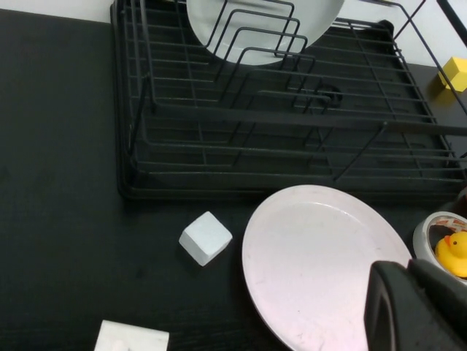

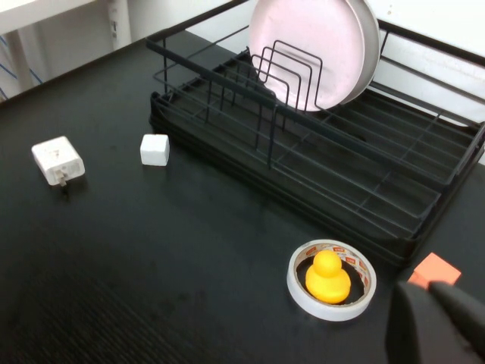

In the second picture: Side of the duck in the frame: right.
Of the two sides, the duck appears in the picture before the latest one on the right.
